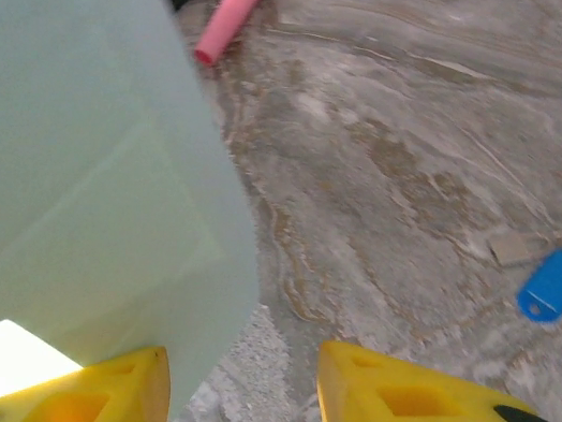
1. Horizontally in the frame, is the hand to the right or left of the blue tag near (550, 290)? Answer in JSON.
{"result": "left"}
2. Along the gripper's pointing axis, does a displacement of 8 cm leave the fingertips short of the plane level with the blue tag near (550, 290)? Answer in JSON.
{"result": true}
